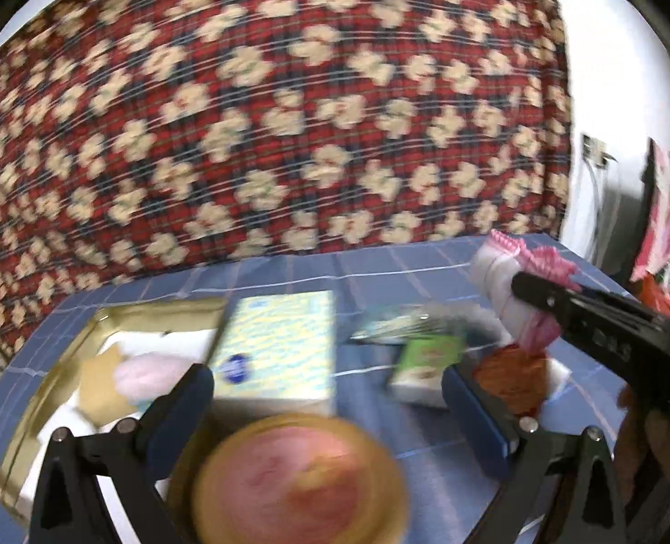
<question>Give the 3D distance separating the surface at (286, 497) and the surface at (151, 226). In cm, please. No need to be exact.</question>
<answer>I get 46 cm.</answer>
<question>Compute the depth of the surface at (286, 497) in camera coordinates. In cm, please. No need to be exact.</question>
<answer>Looks like 10 cm.</answer>
<question>What's the distance from my viewpoint to the surface at (543, 256) (cm)? No need to be exact.</question>
<answer>Around 15 cm.</answer>
<question>Distance of the surface at (325, 361) from the lens (cm)? No need to be exact.</question>
<answer>18 cm.</answer>
<question>Taking 10 cm as the threshold, is the surface at (247, 393) beyond it from the camera? True or false?</question>
<answer>True</answer>
<question>Which is farther out, the surface at (151, 226) or the surface at (184, 311)?</question>
<answer>The surface at (151, 226) lies farther out.</answer>
<question>Can you tell how far the surface at (360, 268) is from the camera (cm)? No need to be exact.</question>
<answer>Approximately 43 cm.</answer>
<question>How far is it from the surface at (325, 361) over to the surface at (360, 268) (cm)? No need to be exact.</question>
<answer>It comes to 26 cm.</answer>
